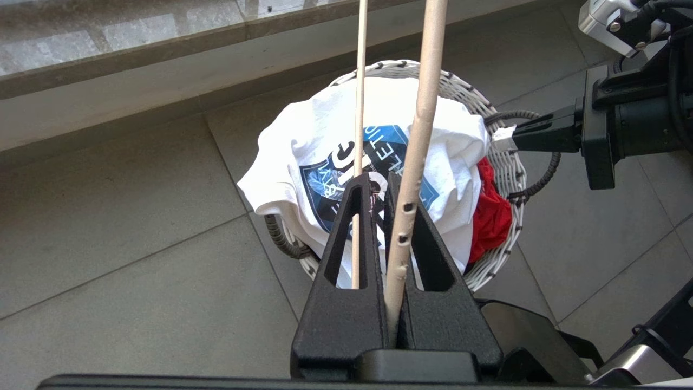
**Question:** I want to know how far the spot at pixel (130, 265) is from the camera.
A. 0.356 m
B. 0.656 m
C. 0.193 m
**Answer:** B. 0.656 m

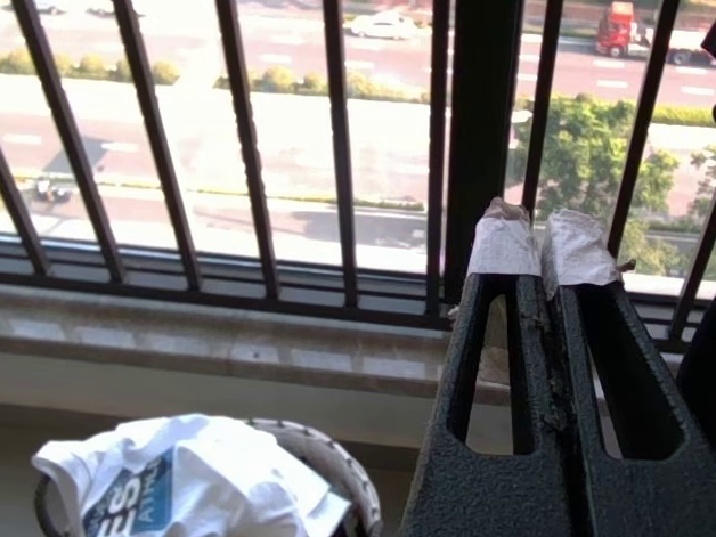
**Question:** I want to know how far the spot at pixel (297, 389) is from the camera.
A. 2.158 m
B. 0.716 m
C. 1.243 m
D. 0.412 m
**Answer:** C. 1.243 m

